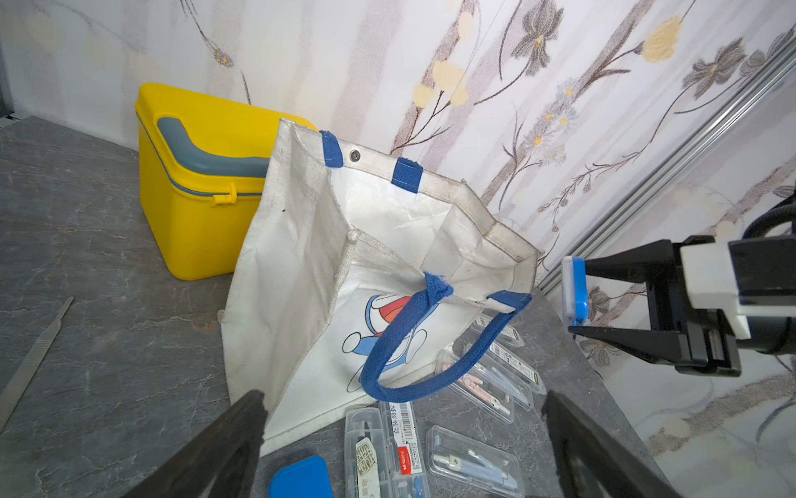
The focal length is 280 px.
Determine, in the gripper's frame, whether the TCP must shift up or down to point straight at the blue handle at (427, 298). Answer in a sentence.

In gripper coordinates, the vertical direction toward the blue handle at (427, 298) is down.

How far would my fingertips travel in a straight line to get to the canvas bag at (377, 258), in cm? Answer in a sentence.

Measured at the fingertips, my distance to the canvas bag at (377, 258) is 8.6 centimetres.

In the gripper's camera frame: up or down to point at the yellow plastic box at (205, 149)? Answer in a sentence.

In the camera picture, the vertical way to aim at the yellow plastic box at (205, 149) is up.

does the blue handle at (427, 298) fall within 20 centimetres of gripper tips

yes

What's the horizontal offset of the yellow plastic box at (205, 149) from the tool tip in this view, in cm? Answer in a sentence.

The lateral shift required before the jaws line up with the yellow plastic box at (205, 149) is 18.6 centimetres to the left.

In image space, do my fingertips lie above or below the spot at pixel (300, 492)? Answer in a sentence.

The fingertips appear above the spot at pixel (300, 492) in the shot.

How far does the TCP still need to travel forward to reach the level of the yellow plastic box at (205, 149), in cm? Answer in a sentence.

Projected onto the approach axis, the distance from the fingertips to the yellow plastic box at (205, 149) comes to 20.8 centimetres.

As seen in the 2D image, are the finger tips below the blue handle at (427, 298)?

Yes.

